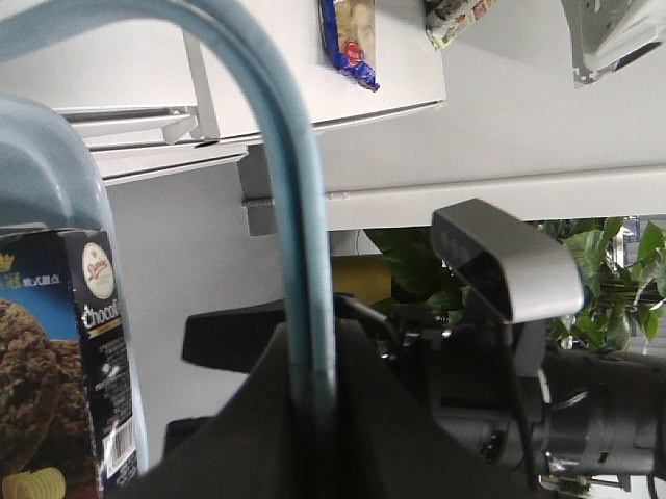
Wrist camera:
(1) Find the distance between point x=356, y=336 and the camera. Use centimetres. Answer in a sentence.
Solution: The distance from the camera to point x=356, y=336 comes out to 10.8 centimetres.
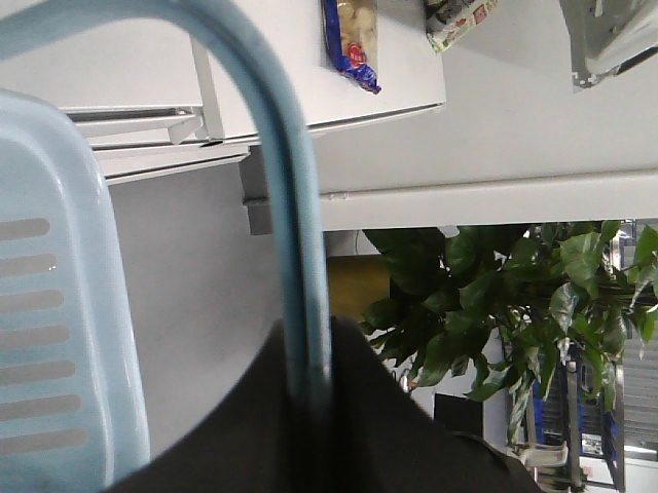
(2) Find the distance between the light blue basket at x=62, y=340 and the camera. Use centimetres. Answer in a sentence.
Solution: The distance from the camera to the light blue basket at x=62, y=340 comes out to 24.9 centimetres.
